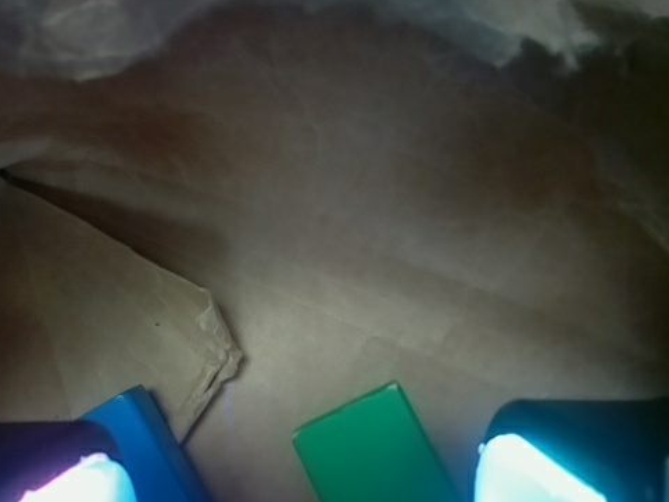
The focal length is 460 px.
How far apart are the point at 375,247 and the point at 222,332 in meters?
0.047

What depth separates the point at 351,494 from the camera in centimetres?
10.3

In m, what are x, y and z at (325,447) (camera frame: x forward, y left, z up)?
(0.105, 0.002, -0.046)

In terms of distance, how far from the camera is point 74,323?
125 mm

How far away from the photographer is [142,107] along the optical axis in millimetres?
103

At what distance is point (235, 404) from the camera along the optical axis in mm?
119

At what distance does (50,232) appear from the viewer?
0.132m

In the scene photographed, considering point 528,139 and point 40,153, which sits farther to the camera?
point 40,153

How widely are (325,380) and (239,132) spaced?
0.218 ft

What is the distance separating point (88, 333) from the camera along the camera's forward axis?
124mm

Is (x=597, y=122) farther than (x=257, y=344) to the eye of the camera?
No

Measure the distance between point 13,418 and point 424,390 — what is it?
0.119 meters

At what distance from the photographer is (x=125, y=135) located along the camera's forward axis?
0.383 feet

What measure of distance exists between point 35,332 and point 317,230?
90 millimetres

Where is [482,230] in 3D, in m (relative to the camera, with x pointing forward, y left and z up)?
(0.110, -0.034, 0.005)

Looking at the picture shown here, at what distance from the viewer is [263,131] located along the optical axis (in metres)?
0.107

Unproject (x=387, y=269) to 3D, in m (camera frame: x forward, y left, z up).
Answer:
(0.121, -0.014, -0.005)

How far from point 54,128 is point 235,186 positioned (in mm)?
49

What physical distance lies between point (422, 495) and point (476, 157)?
76 millimetres

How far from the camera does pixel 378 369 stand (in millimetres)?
120

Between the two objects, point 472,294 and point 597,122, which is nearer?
point 597,122
